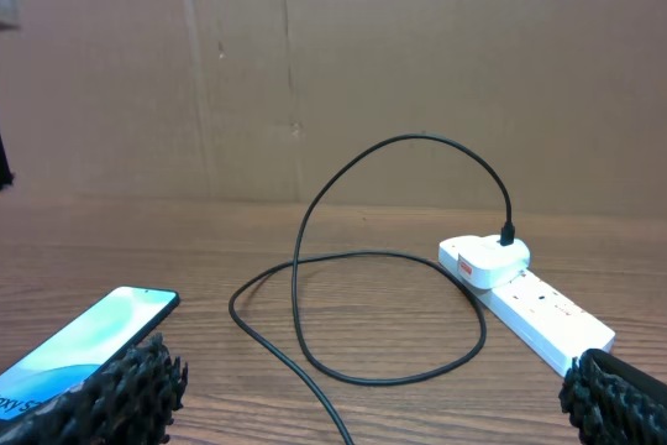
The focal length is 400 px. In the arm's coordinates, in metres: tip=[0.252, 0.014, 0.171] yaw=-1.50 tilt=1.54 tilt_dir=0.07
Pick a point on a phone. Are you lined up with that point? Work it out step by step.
Phone: pixel (119, 320)
Going straight down, the gripper lands: below the picture
Offset right in the picture ≈ -0.246 m
Offset up in the picture ≈ 0.223 m
Picture right, in the arm's axes = (cos(yaw), sin(yaw)) = (cos(-1.50), sin(-1.50)) = (0.071, -0.997)
Picture up, in the arm's axes = (-sin(yaw), cos(yaw)) = (0.997, 0.071)
Move = offset right × picture right + offset up × picture up = -0.246 × (0.071, -0.997) + 0.223 × (0.997, 0.071) = (0.205, 0.261) m
New position = tip + move = (0.252, 0.014) + (0.205, 0.261) = (0.457, 0.275) m
Distance to move = √(0.205² + 0.261²) = 0.332 m
Lined up (within 0.02 m)? 0.332 ≥ 0.02, so no
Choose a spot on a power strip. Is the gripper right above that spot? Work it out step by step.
Power strip: pixel (555, 326)
Going straight down, the gripper lands: below the picture
Offset right in the picture ≈ 0.147 m
Offset up in the picture ≈ 0.197 m
Picture right, in the arm's axes = (cos(yaw), sin(yaw)) = (cos(-1.50), sin(-1.50)) = (0.071, -0.997)
Picture up, in the arm's axes = (-sin(yaw), cos(yaw)) = (0.997, 0.071)
Move = offset right × picture right + offset up × picture up = 0.147 × (0.071, -0.997) + 0.197 × (0.997, 0.071) = (0.207, -0.133) m
New position = tip + move = (0.252, 0.014) + (0.207, -0.133) = (0.459, -0.119) m
Distance to move = √(0.207² + (-0.133)²) = 0.246 m
Lined up (within 0.02 m)? 0.246 ≥ 0.02, so no
